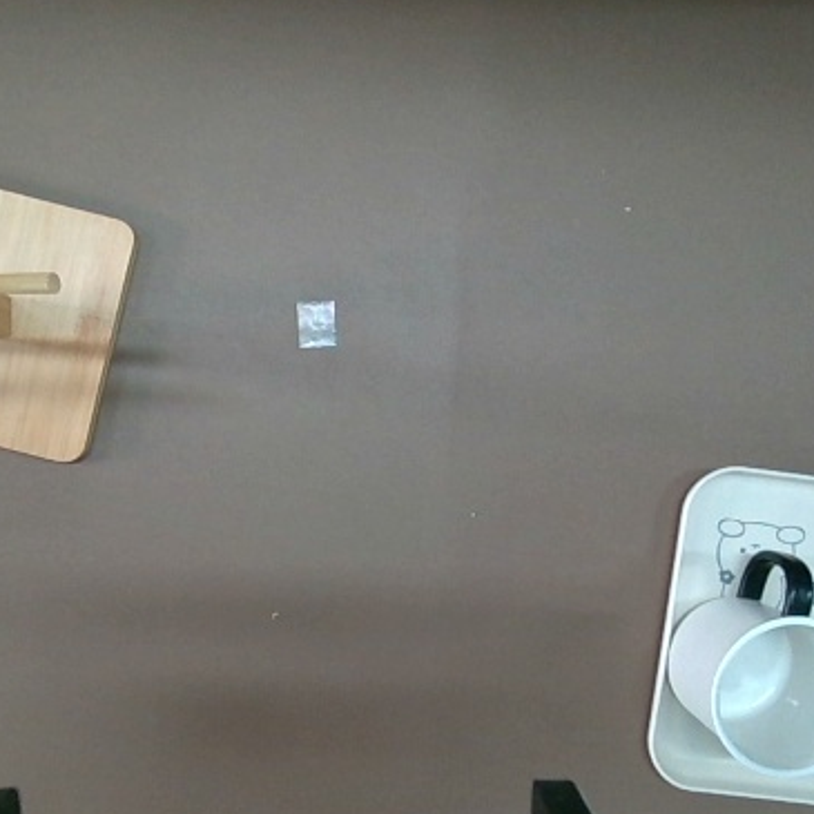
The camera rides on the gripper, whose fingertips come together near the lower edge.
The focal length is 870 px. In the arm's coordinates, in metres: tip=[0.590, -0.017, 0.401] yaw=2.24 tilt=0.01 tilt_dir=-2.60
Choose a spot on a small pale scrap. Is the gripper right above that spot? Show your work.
Small pale scrap: pixel (320, 322)
Where the gripper would land: (321, 526)
Gap right in the image ~ 0.001 m
Gap up in the image ~ 0.133 m
Image right, in the arm's axes = (cos(yaw), sin(yaw)) = (cos(2.24), sin(2.24)) = (-0.620, 0.784)
Image up, in the arm's axes = (-sin(yaw), cos(yaw)) = (-0.784, -0.620)
Move = gap right * image right + gap up * image up = 0.001 * (-0.620, 0.784) + 0.133 * (-0.784, -0.620) = (-0.105, -0.082) m
Target = tip + move = (0.590, -0.017) + (-0.105, -0.082) = (0.485, -0.099) m
Length of the move = sqrt((-0.105)**2 + (-0.082)**2) = 0.133 m
Lined up (within 0.02 m)? 0.133 >= 0.02, so no
